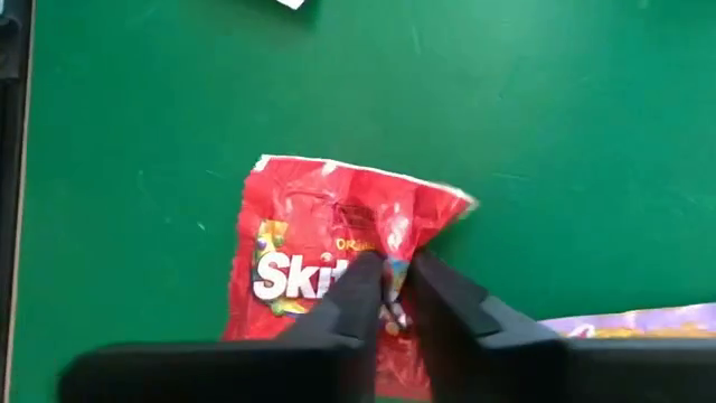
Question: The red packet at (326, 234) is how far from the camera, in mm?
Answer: 98 millimetres or so.

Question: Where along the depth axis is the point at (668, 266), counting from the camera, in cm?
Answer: I'd say 9.3 centimetres.

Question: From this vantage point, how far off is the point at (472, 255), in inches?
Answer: The point at (472, 255) sits about 4.1 inches away.

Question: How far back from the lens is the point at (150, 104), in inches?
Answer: Somewhere near 5.3 inches.

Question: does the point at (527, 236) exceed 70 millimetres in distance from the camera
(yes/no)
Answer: yes

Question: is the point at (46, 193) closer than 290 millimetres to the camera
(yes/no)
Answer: yes

